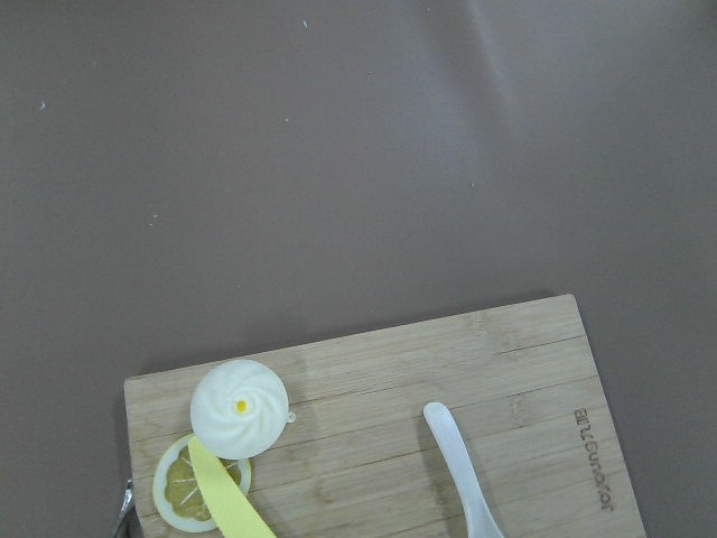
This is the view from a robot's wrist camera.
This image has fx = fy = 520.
How far is the surface at (154, 441) located from the surface at (441, 131)? Reply in plain English.
It's about 319 millimetres.

Measure the straight-line distance from the surface at (337, 166) to the surface at (445, 47). Reply in plain English.
Close to 156 millimetres.

which is nearer, the surface at (154, 441) or the surface at (366, 240)
Reply in plain English.
The surface at (154, 441) is in front.

Which is the more distant of the surface at (441, 131) and the surface at (137, 244)? Reply in plain English.
The surface at (441, 131), by depth.

Distance of the surface at (337, 166) from the lens? Reply in plain English.
It's about 414 millimetres away.

whether the surface at (578, 450) is farther from the viewer than the surface at (445, 47)
no

How far is the surface at (137, 244) away from the surface at (366, 240)? Reply in plain English.
It's about 167 millimetres.

